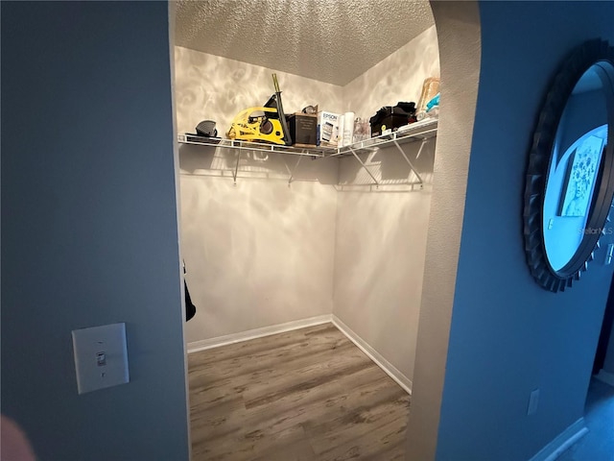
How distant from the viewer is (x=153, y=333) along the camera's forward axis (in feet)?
1.70

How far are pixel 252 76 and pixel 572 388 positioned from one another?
10.00 ft

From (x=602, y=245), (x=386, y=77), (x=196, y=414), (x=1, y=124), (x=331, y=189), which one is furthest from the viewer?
(x=331, y=189)

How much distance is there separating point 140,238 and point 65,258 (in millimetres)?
118

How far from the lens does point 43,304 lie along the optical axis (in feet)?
1.45

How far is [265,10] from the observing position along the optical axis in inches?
59.4

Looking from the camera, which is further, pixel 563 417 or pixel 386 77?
pixel 386 77

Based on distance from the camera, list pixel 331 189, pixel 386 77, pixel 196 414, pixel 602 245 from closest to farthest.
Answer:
pixel 602 245, pixel 196 414, pixel 386 77, pixel 331 189

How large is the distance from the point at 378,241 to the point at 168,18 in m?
1.94

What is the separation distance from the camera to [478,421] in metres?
1.07

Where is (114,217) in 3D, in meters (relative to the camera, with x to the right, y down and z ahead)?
(-0.35, -0.02, 0.46)

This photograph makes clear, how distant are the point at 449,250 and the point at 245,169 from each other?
1.82m

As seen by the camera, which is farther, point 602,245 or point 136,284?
point 602,245

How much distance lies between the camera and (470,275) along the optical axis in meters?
0.89

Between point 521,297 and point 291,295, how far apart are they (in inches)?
75.3

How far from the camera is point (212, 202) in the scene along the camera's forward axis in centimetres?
217

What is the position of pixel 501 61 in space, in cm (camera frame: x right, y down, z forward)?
(62, -54, 82)

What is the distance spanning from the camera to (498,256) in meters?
0.95

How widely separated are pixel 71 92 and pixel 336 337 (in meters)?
2.57

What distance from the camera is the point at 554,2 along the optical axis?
87cm

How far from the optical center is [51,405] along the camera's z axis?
470 mm

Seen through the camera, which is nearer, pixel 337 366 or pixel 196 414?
pixel 196 414

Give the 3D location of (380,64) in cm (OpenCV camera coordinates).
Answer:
(59, -133, 205)
